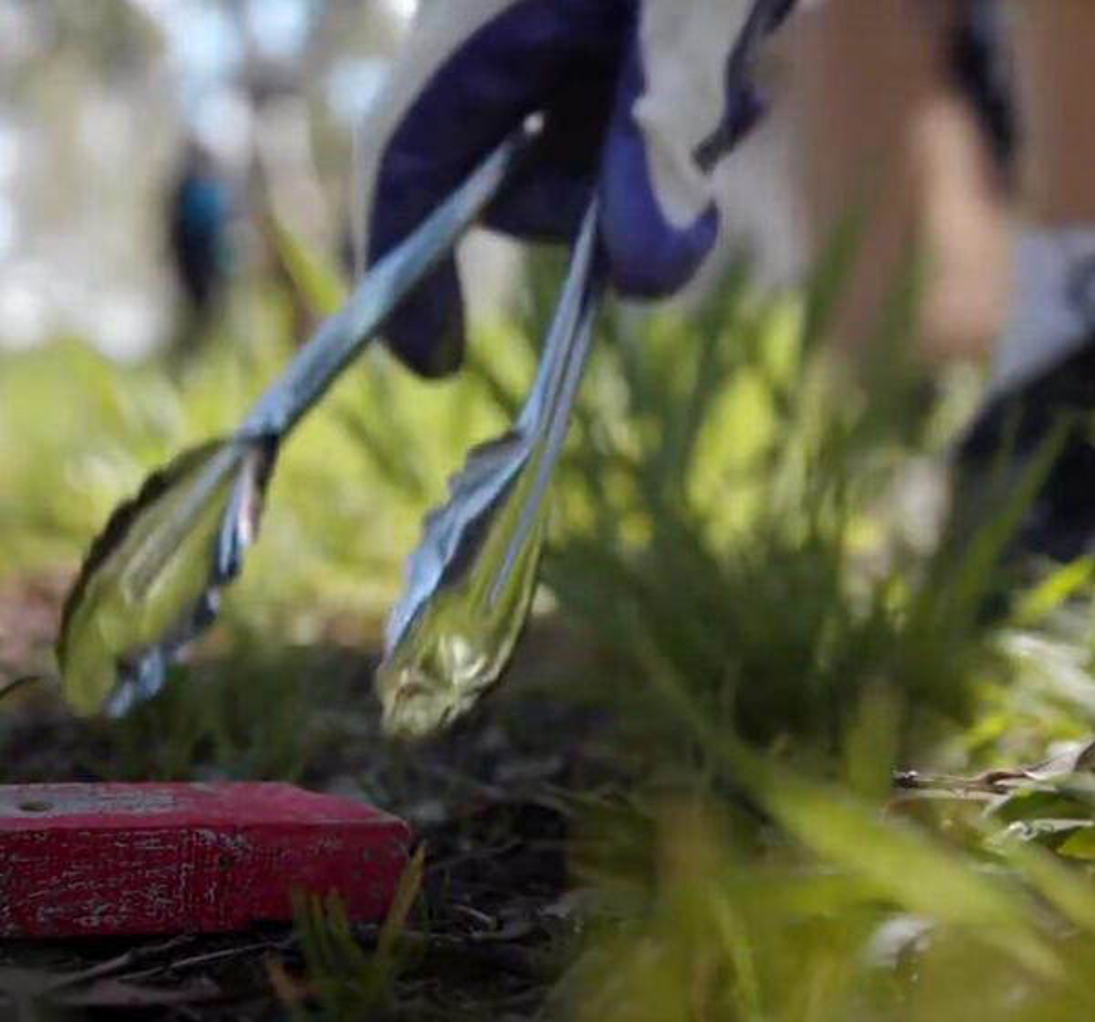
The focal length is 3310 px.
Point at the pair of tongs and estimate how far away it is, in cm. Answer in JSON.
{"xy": [232, 480], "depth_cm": 82.4}
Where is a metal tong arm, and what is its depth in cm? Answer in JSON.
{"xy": [380, 296], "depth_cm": 85.5}
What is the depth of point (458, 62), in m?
0.87
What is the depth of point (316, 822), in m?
0.78
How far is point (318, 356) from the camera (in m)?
0.84
